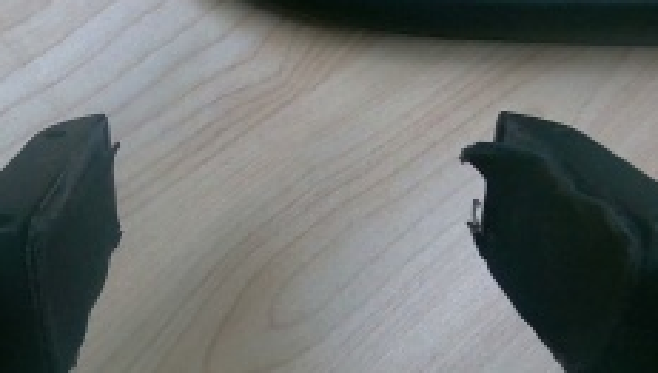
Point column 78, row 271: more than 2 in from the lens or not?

yes

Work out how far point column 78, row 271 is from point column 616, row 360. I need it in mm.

72 mm

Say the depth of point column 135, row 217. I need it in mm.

165 mm

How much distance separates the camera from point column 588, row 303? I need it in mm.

86 mm

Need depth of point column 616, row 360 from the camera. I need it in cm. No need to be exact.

8 cm

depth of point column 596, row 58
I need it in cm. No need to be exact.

21 cm

